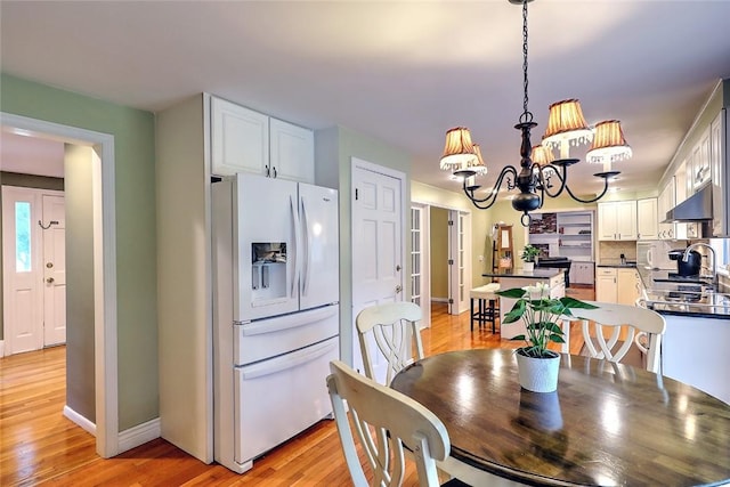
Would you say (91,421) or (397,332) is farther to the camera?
(91,421)

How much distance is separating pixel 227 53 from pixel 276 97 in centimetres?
59

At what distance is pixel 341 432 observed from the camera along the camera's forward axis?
1062 millimetres

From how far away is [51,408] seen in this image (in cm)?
317

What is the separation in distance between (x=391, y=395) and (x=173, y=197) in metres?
2.33

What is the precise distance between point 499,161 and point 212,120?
3.23 m

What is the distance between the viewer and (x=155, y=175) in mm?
2730

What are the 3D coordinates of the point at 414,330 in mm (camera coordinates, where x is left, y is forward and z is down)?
(-278, 2162, 486)

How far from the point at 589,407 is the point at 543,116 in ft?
7.50

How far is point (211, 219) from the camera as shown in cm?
240

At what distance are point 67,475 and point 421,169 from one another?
169 inches

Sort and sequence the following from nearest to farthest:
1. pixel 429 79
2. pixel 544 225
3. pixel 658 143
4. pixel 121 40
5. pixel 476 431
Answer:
pixel 476 431 → pixel 121 40 → pixel 429 79 → pixel 658 143 → pixel 544 225

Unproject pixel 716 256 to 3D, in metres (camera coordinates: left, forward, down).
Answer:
(-3.46, 3.79, 0.12)

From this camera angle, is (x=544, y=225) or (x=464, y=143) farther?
(x=544, y=225)

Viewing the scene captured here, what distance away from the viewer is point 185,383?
254 cm

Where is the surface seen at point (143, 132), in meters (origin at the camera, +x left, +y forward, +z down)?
(1.54, 2.67, -0.77)

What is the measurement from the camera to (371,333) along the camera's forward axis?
324 cm

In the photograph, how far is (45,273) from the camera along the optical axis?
16.3 feet

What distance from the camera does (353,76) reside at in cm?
216

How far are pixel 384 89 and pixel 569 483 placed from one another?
2112 mm

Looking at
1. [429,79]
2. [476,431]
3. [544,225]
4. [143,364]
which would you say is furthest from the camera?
[544,225]

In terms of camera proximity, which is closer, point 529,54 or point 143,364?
point 529,54

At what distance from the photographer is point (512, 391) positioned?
1411 mm
